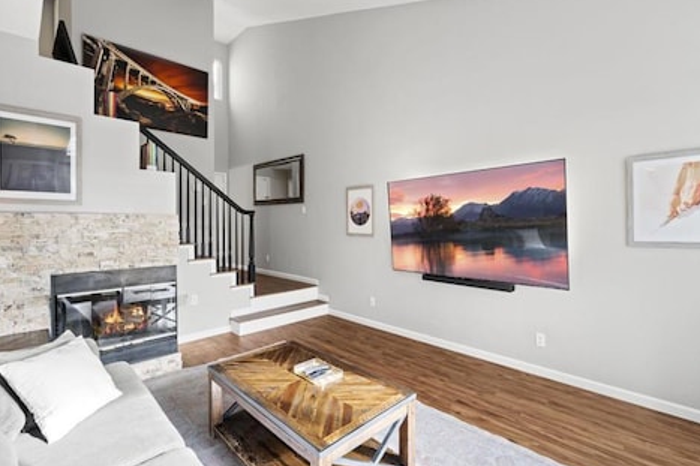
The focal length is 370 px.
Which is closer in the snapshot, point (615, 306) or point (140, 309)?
point (615, 306)

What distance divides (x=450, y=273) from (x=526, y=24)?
7.91ft

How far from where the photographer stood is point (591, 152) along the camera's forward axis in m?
2.86

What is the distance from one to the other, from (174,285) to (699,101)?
4562 mm

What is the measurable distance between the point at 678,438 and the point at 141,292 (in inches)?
171

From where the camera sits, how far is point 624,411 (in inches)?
104

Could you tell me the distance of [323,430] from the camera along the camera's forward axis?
5.38 feet

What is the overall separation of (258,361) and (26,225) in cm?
237

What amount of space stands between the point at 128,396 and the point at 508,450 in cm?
217

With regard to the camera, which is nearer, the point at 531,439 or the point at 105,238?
the point at 531,439

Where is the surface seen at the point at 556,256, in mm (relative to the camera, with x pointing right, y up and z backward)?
(1745, -199, -3060)

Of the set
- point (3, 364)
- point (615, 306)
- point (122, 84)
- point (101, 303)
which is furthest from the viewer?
point (122, 84)

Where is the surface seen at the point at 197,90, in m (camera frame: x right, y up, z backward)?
(-2.13, 2.00, -5.16)

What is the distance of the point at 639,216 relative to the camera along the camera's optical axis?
104 inches

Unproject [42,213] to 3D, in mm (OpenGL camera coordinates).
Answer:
(-2590, 168, -3167)

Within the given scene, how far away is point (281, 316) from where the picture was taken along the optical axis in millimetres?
4737

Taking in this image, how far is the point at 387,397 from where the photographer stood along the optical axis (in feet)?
6.23

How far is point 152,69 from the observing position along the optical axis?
4.73 m

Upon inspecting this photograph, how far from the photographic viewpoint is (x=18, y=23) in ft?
10.1

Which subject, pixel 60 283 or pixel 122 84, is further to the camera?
pixel 122 84

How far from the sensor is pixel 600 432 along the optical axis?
2.41 meters

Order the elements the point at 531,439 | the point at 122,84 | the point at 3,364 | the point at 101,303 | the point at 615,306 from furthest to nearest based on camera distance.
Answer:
1. the point at 122,84
2. the point at 101,303
3. the point at 615,306
4. the point at 531,439
5. the point at 3,364

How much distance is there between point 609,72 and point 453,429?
2850mm
